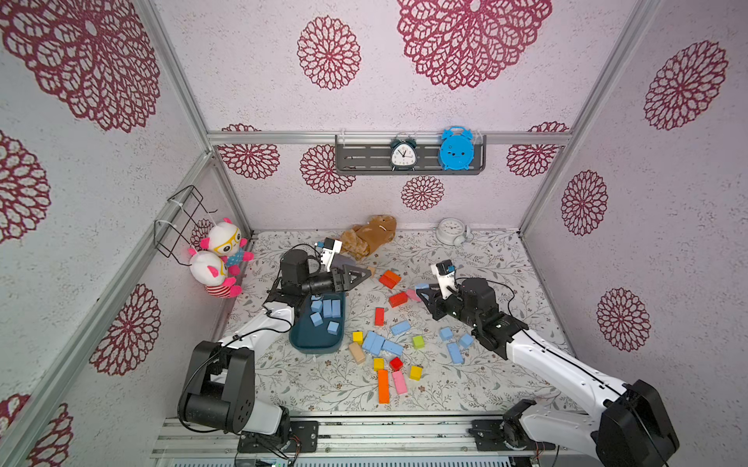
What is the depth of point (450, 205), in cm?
119.5
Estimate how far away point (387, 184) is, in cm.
112.1
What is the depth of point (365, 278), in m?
0.74
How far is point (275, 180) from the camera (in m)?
1.09
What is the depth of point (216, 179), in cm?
103.9
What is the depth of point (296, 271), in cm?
65.9
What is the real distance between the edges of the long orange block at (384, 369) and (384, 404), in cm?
9.3
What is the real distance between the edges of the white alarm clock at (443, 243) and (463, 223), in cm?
12.3
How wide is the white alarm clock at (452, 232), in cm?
14.0
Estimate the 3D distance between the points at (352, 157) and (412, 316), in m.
0.59
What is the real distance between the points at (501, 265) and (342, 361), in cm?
70.3
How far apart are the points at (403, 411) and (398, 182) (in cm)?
78.3
